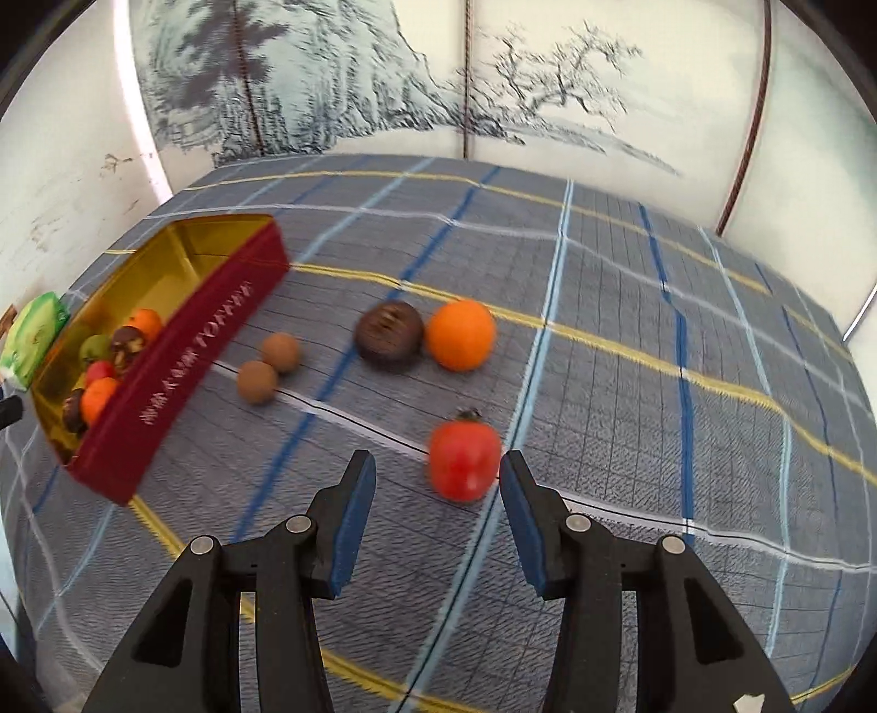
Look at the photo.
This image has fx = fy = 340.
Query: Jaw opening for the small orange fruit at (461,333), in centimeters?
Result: 3.8 centimeters
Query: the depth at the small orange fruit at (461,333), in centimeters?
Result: 16.9 centimeters
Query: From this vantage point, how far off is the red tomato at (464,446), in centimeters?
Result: 13.1 centimeters
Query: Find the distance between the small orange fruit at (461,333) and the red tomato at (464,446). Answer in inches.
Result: 2.5 inches
